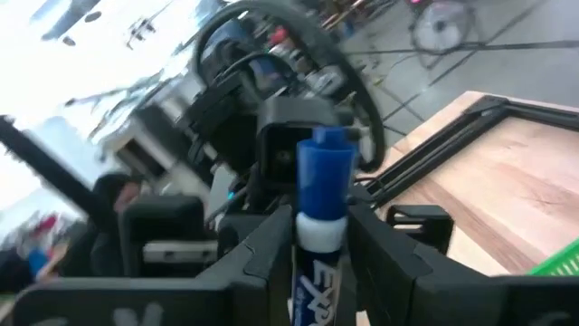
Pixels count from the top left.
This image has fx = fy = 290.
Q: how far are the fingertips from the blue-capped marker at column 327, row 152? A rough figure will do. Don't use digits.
three centimetres
